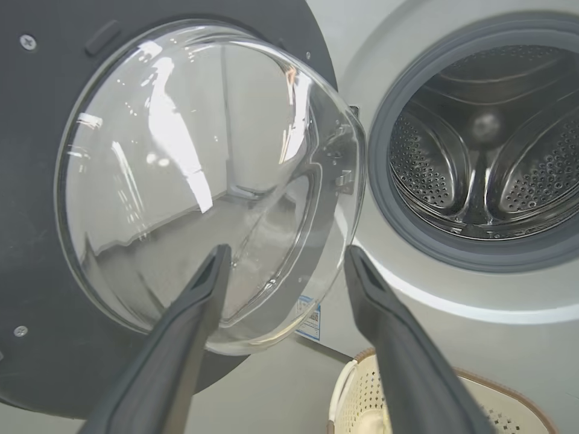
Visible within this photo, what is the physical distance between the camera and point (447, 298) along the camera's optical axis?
488mm

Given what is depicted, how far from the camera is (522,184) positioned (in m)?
0.639

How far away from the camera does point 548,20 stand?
29.8 centimetres

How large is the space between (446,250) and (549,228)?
13.1 centimetres

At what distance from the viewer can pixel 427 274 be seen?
49.2 cm

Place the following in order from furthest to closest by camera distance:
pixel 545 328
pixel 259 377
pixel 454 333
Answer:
pixel 259 377 > pixel 454 333 > pixel 545 328

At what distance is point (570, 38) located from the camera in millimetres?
293

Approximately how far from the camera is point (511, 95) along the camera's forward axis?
589 mm

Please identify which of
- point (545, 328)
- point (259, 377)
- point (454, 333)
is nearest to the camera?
point (545, 328)

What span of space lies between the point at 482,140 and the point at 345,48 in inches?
17.50

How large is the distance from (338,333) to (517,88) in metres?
0.612

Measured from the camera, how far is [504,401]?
439 mm

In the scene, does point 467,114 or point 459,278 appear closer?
point 459,278

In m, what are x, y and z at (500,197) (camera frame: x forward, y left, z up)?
(0.669, -0.477, 0.044)

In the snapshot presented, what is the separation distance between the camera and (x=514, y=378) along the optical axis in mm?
464

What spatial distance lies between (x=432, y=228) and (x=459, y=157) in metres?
0.323

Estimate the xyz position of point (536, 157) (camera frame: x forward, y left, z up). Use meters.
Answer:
(0.611, -0.517, 0.124)

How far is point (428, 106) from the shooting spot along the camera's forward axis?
0.674 metres

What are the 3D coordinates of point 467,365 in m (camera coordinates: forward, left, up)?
(0.496, -0.295, -0.248)

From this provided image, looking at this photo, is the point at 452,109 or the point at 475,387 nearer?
the point at 475,387

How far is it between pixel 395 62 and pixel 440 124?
358mm

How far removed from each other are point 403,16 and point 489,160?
0.454 meters

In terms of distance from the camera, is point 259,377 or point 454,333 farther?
point 259,377
